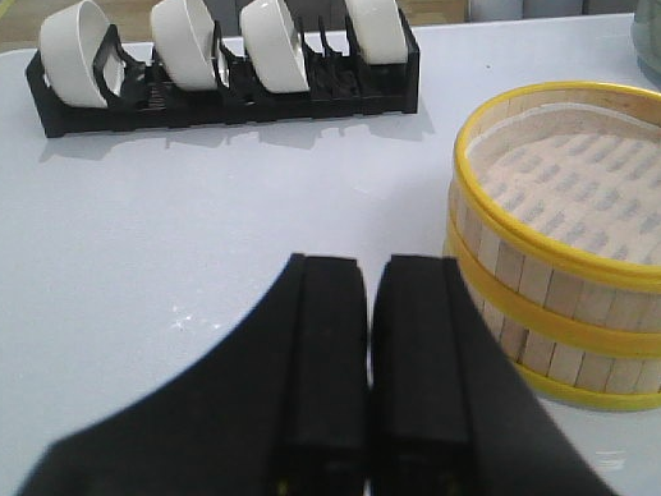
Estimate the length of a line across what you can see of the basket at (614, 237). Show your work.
Physical size ≈ 24.6 cm
Edge pixels: (590, 405), (631, 87)
Size in pixels = √((631 - 590)² + (405 - 87)²) = 321 px
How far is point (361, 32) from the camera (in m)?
0.671
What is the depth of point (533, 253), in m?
0.370
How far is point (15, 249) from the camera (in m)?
0.529
